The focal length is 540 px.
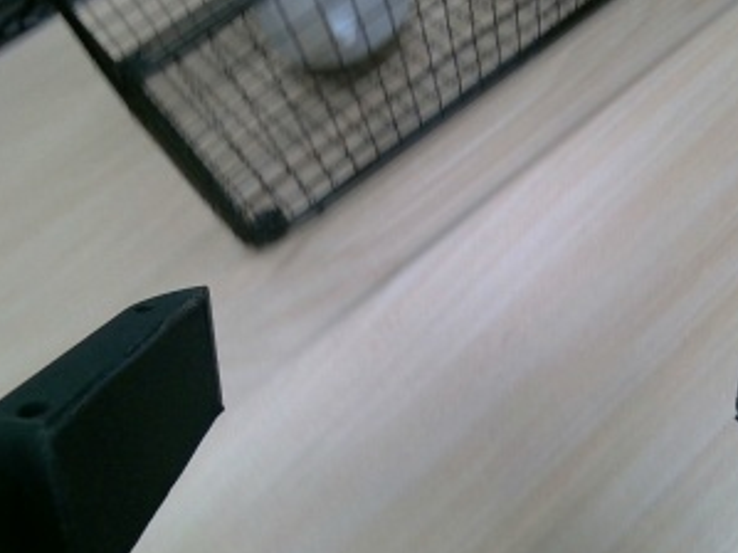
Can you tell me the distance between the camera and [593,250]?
20.7cm

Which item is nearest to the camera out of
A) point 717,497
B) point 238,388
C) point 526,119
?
point 717,497

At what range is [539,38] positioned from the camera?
0.27m

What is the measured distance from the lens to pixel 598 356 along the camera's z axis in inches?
7.32

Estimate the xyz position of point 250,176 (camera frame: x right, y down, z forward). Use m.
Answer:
(-0.060, -0.051, 0.281)

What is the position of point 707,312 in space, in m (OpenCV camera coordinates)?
(0.123, 0.013, 0.182)

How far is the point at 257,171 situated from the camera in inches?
11.08

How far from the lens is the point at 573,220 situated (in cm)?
21.6

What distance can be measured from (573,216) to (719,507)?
0.388 ft

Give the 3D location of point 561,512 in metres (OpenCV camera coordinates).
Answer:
(0.062, 0.076, 0.166)

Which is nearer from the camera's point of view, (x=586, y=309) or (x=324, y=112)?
(x=586, y=309)

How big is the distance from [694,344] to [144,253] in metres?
0.25

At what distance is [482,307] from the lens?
0.21 metres

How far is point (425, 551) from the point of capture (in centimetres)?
17.3

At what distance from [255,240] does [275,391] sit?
0.240 feet

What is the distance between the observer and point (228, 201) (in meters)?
0.27

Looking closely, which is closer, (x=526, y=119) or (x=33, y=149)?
(x=526, y=119)

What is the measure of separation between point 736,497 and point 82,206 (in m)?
0.33

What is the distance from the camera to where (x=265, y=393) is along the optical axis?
8.60 inches

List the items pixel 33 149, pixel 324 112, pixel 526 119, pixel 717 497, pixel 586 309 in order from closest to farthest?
pixel 717 497
pixel 586 309
pixel 526 119
pixel 324 112
pixel 33 149

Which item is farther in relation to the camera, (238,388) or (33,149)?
(33,149)

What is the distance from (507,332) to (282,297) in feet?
0.32

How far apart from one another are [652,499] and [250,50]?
0.32 metres
